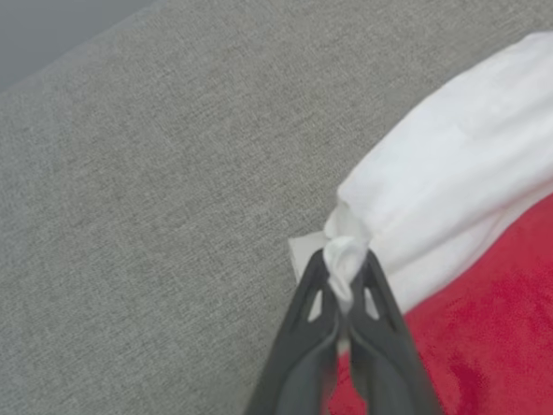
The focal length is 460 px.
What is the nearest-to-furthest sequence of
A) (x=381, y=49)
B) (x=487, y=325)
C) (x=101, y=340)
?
(x=487, y=325) → (x=101, y=340) → (x=381, y=49)

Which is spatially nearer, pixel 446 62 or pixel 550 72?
pixel 550 72

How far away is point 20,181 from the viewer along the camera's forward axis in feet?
0.763

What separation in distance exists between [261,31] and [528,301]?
178mm

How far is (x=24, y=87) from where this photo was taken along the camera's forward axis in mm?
273

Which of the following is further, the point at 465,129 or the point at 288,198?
the point at 288,198

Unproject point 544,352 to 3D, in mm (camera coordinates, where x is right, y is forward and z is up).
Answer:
(97, 154, -53)

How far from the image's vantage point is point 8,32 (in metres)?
0.467

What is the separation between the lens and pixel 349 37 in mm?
222

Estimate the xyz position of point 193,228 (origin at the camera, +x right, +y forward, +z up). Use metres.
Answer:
(-0.035, 0.201, -0.009)

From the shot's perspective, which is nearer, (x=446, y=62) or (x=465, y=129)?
(x=465, y=129)

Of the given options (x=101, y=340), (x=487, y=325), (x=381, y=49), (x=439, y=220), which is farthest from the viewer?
(x=381, y=49)

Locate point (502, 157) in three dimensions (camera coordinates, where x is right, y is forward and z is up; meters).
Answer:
(0.070, 0.136, 0.016)

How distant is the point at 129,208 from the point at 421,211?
136 millimetres

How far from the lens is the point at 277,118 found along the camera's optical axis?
21.2 centimetres

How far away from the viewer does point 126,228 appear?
8.18 inches

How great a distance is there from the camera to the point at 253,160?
20.7 centimetres

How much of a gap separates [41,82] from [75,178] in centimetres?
7.9

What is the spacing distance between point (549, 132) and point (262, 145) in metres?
0.117

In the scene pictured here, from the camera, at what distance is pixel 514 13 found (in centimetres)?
20.8

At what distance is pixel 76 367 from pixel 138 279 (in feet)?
0.141

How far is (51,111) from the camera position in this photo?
248mm

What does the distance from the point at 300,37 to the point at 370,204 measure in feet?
0.435
